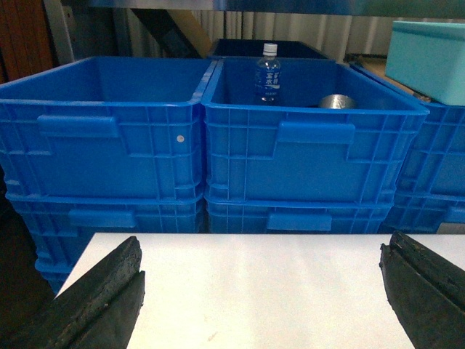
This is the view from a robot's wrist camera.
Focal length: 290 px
**Question for the scene: gripper goes 20 inches ahead in its facing direction — is the blue crate seen at [100, 126] still beyond it?**
No

**Say whether the blue crate seen at [100, 126] is left of the gripper.**
Yes

